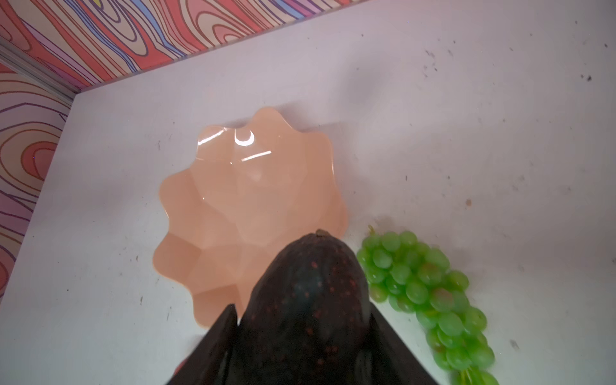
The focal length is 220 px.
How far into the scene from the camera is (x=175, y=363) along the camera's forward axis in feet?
0.95

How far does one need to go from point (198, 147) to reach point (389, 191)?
0.28 m

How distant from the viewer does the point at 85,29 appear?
47.2 centimetres

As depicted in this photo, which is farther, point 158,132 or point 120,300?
point 158,132

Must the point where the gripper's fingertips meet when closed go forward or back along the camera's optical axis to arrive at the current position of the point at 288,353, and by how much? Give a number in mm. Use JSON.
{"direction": "back", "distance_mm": 28}

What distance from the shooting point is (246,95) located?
411 millimetres

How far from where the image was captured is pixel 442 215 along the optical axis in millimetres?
262

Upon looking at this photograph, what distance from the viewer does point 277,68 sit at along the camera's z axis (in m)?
0.41

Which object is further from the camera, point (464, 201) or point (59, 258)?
point (59, 258)

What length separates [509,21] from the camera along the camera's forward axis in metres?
0.32

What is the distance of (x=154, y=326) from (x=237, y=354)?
328 mm

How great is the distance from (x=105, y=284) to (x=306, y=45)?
530 mm

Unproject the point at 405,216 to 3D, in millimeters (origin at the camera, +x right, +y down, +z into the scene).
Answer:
(136, 31, 272)

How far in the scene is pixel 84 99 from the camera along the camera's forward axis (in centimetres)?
55.1

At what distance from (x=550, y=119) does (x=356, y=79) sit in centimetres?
24.9

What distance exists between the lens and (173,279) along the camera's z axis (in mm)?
262

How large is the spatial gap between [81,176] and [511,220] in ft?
2.42

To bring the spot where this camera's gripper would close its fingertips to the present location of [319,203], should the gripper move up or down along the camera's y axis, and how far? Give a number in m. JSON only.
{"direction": "up", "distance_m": 0.035}

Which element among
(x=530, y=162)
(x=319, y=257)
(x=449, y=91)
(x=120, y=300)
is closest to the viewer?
(x=319, y=257)

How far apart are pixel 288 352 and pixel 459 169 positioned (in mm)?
303

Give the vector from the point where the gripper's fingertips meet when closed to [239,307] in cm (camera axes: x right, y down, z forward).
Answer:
(-6.3, 7.1, 14.6)

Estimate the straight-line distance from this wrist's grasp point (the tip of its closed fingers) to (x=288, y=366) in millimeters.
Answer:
29

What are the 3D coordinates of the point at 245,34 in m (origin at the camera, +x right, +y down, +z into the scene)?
(-0.118, -0.335, 0.493)

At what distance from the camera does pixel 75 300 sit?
364 mm

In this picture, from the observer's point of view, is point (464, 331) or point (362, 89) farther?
point (362, 89)

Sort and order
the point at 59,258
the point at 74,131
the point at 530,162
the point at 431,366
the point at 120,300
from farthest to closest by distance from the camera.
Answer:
the point at 74,131 → the point at 59,258 → the point at 120,300 → the point at 530,162 → the point at 431,366

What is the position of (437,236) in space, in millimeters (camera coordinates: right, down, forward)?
(166, 51, 256)
